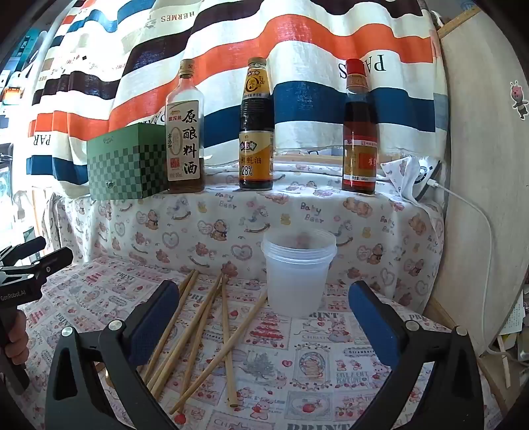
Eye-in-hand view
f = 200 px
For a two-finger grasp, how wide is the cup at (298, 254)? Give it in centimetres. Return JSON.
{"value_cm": 7.6}
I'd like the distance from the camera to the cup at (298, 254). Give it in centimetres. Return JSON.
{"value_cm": 21.9}
